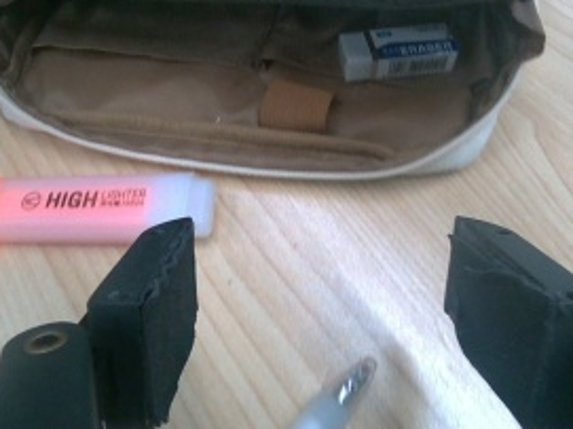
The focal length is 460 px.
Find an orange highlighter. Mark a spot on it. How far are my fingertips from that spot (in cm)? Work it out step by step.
Where the fingertips would meet: at (318, 250), depth ~ 11.2 cm
Orange highlighter: at (77, 208), depth ~ 15.8 cm
Forward = object depth - fingertip depth = 15.8 - 11.2 = 4.6 cm
Right of the fingertips ~ -8.0 cm
Down from the fingertips ~ -1.2 cm
Total distance = sqrt(forward**2 + right**2 + down**2) = sqrt(4.6**2 + (-8.0)**2 + (-1.2)**2) = 9.3 cm
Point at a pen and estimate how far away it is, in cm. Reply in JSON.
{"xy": [318, 425], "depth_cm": 12.3}
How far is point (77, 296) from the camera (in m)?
0.158
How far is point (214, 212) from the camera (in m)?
0.162
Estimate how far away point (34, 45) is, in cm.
20.6
